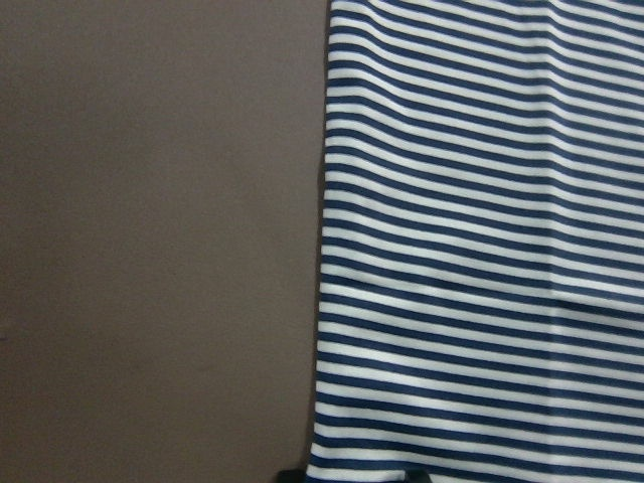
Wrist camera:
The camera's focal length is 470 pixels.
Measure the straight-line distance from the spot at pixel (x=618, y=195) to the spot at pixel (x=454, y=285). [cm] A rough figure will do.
Approximately 8 cm

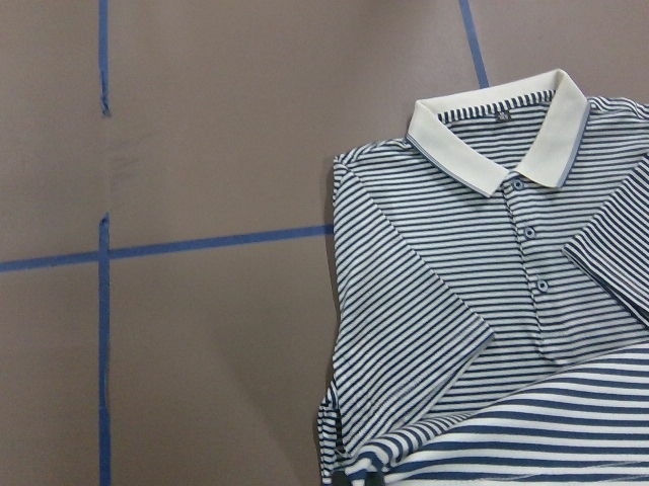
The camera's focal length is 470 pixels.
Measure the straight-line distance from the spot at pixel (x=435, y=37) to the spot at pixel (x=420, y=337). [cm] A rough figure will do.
Approximately 32 cm

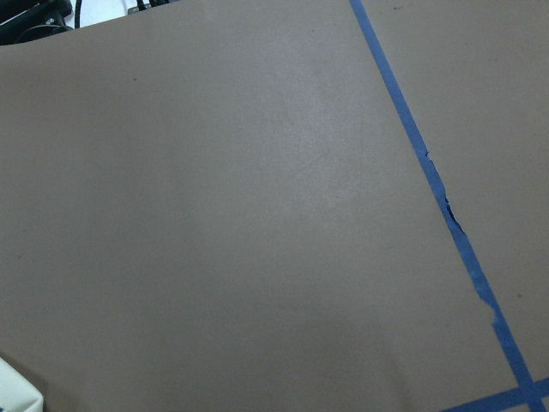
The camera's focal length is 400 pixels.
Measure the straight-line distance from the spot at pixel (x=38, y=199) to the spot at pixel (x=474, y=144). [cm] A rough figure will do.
Approximately 35 cm

